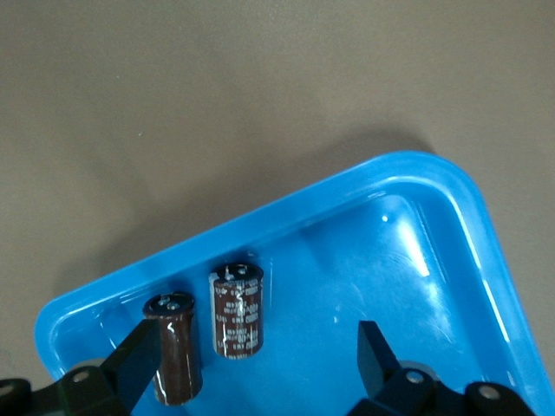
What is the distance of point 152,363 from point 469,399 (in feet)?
0.39

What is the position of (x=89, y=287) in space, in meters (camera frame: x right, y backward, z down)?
(-0.104, -0.183, 0.041)

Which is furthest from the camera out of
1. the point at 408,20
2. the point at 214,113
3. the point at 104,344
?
the point at 104,344

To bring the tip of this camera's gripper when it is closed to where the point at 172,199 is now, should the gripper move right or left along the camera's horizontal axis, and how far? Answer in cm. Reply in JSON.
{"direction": "left", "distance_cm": 5.3}

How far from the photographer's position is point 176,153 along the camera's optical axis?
19.0 cm

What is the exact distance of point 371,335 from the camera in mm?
134

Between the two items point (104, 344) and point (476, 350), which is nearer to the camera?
point (476, 350)

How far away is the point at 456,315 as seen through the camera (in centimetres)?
18.8

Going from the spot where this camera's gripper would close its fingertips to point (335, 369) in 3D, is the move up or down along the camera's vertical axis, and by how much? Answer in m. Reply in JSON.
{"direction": "down", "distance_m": 0.036}

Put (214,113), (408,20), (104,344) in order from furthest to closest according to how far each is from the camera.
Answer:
(104,344) → (214,113) → (408,20)

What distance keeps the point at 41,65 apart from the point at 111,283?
0.13 m

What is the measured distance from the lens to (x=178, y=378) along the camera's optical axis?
0.20m

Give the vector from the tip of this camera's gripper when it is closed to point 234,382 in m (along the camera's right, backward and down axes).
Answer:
(-0.020, -0.058, 0.052)

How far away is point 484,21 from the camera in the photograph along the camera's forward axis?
153 millimetres

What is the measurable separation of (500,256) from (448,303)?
51 millimetres

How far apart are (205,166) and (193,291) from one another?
7.8 centimetres

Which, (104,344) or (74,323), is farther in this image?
(104,344)

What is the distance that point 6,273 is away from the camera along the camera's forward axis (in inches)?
9.04

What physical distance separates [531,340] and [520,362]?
1.3cm

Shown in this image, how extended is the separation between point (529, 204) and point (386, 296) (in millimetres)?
87

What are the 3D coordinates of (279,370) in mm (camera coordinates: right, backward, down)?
(0, -215, 102)

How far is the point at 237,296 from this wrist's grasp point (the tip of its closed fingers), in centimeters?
2.4

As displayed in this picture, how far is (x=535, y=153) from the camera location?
0.538 ft

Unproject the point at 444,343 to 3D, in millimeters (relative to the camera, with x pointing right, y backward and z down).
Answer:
(95, -194, 77)

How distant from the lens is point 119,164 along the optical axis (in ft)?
0.65

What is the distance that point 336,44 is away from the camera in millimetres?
165

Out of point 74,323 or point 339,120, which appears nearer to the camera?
point 339,120
